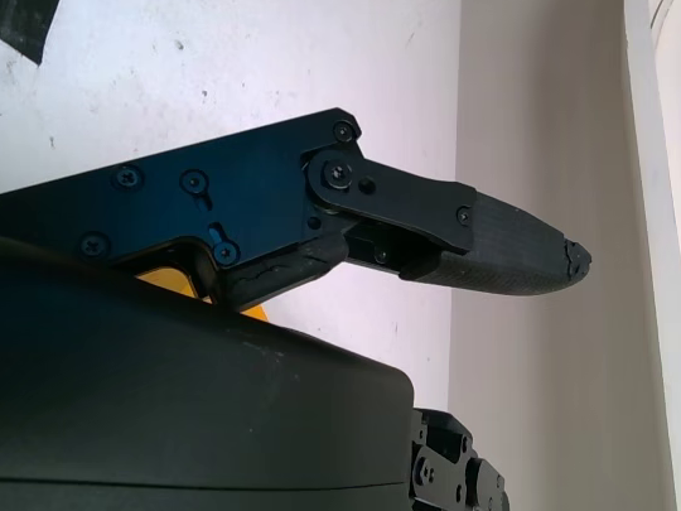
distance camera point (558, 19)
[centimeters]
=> 98.4 centimetres.
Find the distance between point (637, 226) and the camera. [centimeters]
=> 76.1 centimetres.
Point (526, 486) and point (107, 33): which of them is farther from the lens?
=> Point (526, 486).
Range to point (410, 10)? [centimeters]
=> 61.0 centimetres.
